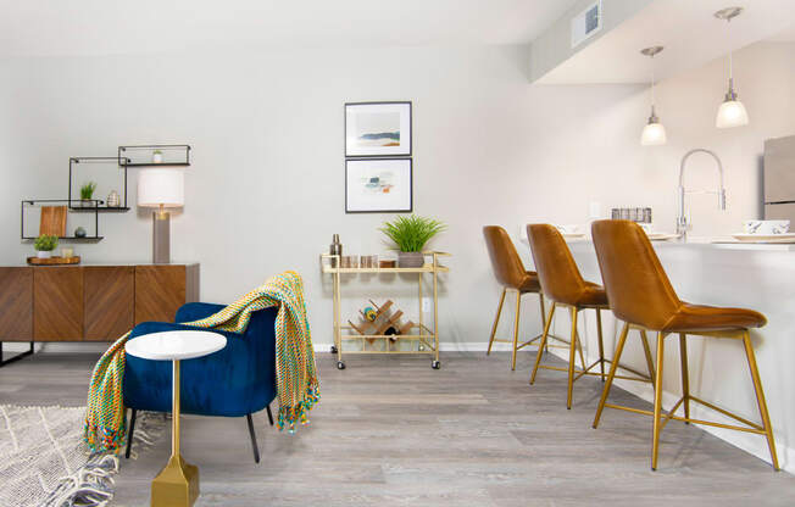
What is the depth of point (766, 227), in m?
1.995
